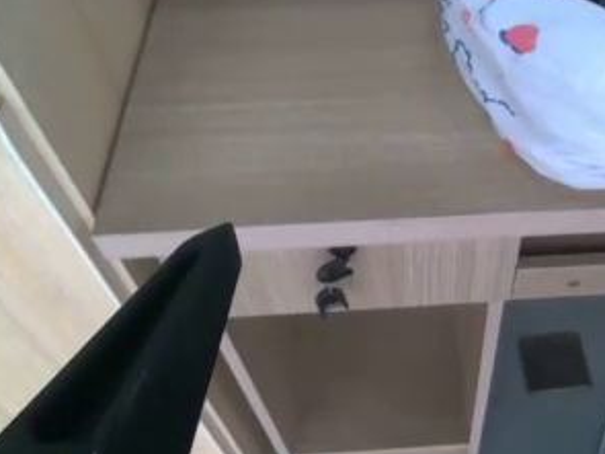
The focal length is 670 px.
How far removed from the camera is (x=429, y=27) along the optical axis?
0.60 meters

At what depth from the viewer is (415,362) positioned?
986 mm

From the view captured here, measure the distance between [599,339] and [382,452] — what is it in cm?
44.1

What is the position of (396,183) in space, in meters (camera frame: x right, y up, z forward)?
(0.070, 0.031, 0.495)

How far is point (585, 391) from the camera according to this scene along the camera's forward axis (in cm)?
102.9

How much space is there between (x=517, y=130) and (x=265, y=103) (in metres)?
0.21

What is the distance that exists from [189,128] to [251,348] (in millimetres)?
289

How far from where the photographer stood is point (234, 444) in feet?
2.75

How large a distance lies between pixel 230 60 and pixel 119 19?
0.295 feet

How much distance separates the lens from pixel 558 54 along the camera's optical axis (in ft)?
1.40

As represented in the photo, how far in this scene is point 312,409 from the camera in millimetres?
965

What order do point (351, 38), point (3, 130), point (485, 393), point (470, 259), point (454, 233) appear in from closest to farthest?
1. point (3, 130)
2. point (454, 233)
3. point (470, 259)
4. point (351, 38)
5. point (485, 393)

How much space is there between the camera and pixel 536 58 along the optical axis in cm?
43.4

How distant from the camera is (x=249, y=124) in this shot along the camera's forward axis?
0.55 m

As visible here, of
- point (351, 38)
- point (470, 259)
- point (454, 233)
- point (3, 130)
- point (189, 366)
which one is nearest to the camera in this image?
point (189, 366)

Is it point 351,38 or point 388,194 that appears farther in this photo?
point 351,38

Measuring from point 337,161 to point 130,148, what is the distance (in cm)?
15.9

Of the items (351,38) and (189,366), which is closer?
(189,366)

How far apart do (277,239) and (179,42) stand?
0.762 feet

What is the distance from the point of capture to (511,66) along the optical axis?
1.474 feet

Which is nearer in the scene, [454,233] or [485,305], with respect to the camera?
[454,233]

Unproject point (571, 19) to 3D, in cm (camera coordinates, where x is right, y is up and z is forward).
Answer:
(17.6, 13.6, 42.6)

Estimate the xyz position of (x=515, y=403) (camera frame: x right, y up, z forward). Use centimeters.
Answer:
(34.4, -28.8, 103.8)
